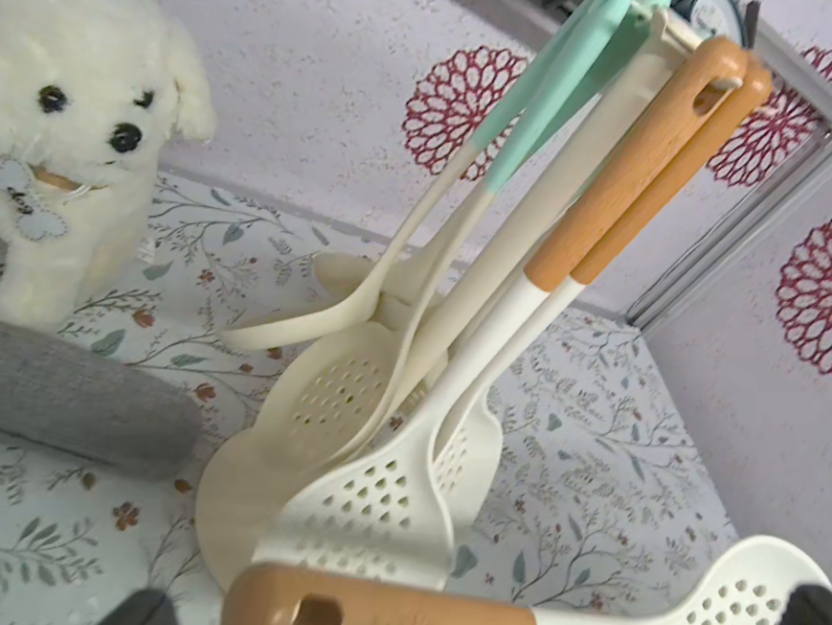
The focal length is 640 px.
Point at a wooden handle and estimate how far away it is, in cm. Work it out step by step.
Pixel: (691, 97)
Opposite edges: (528, 278), (736, 45)
Size in pixels = sqrt((736 - 528)^2 + (278 - 45)^2) = 312 px
Physical size: about 12.7 cm
Depth = focal length * physical size / size in pixels = 640 * 12.7 / 312 = 26.1 cm
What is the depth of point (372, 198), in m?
0.749
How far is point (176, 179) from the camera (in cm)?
60.6
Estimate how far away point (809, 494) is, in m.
0.832
